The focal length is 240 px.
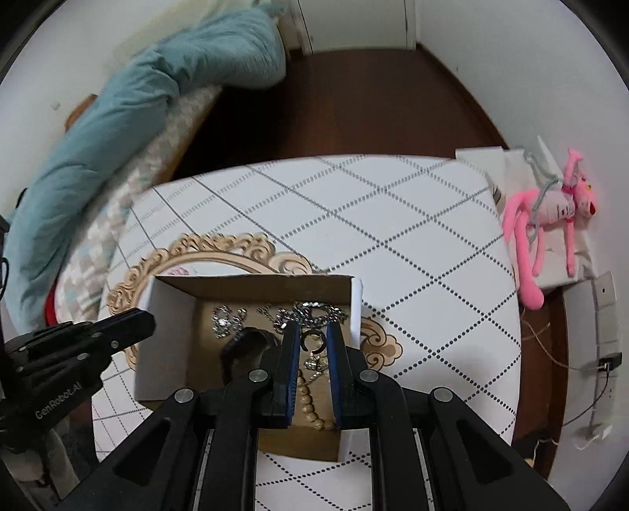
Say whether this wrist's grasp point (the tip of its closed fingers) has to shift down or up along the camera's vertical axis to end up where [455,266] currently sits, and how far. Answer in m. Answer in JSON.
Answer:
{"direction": "up", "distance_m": 0.037}

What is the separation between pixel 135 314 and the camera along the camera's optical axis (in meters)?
0.131

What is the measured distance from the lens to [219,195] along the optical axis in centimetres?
29.8

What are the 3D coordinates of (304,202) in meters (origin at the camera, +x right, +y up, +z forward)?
(-0.009, 0.072, 0.265)

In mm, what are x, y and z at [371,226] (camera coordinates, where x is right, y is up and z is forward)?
(59, 41, 238)

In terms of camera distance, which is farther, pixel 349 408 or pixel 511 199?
pixel 511 199

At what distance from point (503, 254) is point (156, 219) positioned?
462 millimetres

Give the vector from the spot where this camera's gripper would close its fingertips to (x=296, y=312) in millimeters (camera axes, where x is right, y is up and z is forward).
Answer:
(-16, -4, 84)

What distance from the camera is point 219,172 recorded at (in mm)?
316

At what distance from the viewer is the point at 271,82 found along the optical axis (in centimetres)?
88.8

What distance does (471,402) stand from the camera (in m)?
0.156

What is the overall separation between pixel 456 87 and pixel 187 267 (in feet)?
5.153

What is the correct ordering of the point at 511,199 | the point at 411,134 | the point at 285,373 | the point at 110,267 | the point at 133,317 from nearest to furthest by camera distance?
the point at 285,373 < the point at 133,317 < the point at 110,267 < the point at 511,199 < the point at 411,134

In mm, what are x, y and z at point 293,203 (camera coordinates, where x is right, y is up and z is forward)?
(-21, 72, 267)

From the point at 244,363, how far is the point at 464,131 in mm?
1213

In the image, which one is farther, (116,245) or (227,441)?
(116,245)

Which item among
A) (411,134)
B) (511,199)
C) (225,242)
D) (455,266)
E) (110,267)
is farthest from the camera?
(411,134)

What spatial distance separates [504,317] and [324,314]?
0.177 meters

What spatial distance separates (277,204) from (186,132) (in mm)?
456

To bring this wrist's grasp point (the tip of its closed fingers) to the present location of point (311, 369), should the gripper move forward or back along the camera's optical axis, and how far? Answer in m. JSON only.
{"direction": "forward", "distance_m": 0.065}

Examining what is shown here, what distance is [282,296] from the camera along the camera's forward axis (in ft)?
0.660

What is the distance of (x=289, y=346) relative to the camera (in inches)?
3.78

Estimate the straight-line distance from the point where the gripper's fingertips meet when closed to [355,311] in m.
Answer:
0.029

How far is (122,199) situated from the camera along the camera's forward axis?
35.5cm

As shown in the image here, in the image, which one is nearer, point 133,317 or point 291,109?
point 133,317

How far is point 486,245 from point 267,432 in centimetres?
27.0

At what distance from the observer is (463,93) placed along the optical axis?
873mm
